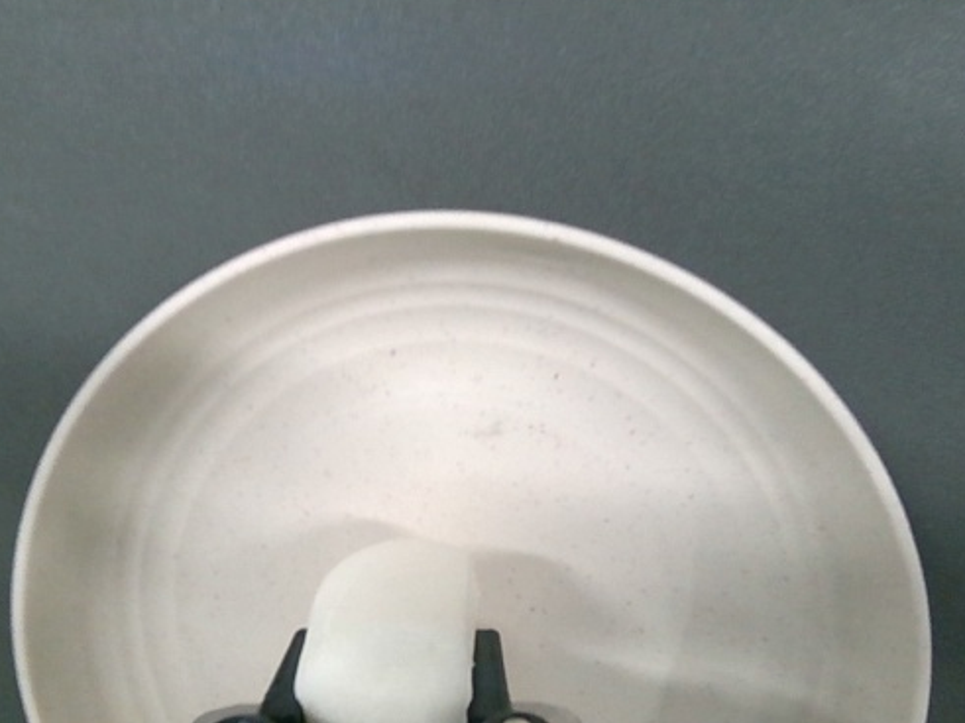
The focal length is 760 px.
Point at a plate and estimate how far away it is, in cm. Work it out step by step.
Location: (521, 391)
Edges: (44, 454), (918, 566)
Size in pixels = √((918 - 44)² + (566 - 454)²) = 881 px
True size ≈ 18.6 cm
Depth = focal length × true size / size in pixels = 760 × 18.6 / 881 = 16.0 cm
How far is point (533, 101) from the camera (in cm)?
16.4
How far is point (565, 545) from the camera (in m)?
0.180
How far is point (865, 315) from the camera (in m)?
0.165
